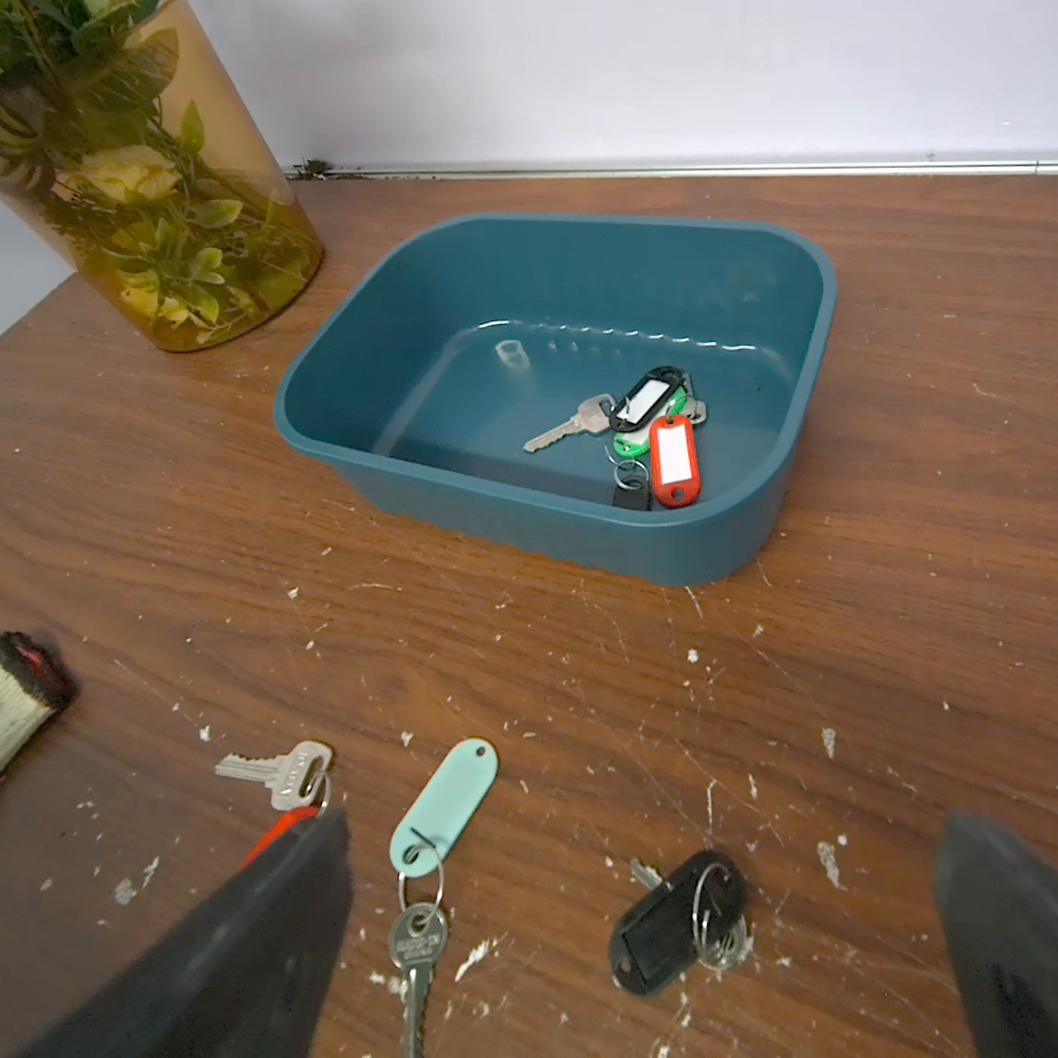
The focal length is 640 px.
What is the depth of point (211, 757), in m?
0.287
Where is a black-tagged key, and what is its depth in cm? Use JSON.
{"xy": [670, 927], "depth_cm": 20.6}
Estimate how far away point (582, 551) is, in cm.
27.6
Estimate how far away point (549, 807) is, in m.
0.242
